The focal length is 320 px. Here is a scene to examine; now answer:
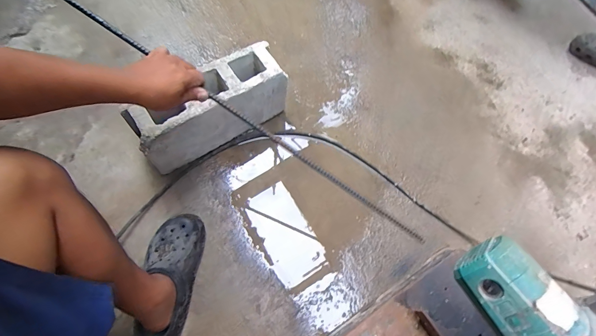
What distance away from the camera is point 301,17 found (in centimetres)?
112.3

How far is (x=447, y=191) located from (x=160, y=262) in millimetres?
763

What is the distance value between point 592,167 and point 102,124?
1429 millimetres

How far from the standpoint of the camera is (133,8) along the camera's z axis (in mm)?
1161

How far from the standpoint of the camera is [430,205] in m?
0.869

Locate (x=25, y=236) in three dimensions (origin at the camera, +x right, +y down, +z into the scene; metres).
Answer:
(-0.325, 0.082, 0.376)

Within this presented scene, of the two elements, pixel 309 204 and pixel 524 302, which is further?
pixel 309 204

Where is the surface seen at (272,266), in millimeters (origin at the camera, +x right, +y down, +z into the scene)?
(-65, 245, 787)

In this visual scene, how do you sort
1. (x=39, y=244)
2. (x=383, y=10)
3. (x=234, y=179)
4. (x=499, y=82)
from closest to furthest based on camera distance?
(x=39, y=244), (x=234, y=179), (x=499, y=82), (x=383, y=10)

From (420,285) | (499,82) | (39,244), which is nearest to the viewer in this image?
(39,244)

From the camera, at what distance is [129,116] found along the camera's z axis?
709 millimetres

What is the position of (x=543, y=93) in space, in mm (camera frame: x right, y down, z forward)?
(811, -244, 1041)

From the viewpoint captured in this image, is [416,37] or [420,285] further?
[416,37]

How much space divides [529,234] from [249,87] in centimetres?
83.1

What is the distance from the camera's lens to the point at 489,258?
0.435 m

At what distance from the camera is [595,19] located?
119.2cm

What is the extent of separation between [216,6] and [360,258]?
100.0 cm

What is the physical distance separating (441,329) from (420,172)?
40.7 cm

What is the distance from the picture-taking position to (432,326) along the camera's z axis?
0.657 meters

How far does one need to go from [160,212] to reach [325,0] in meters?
0.929

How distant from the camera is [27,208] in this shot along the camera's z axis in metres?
0.376

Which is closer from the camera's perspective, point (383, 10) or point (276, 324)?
point (276, 324)

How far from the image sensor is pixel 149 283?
1.996 ft
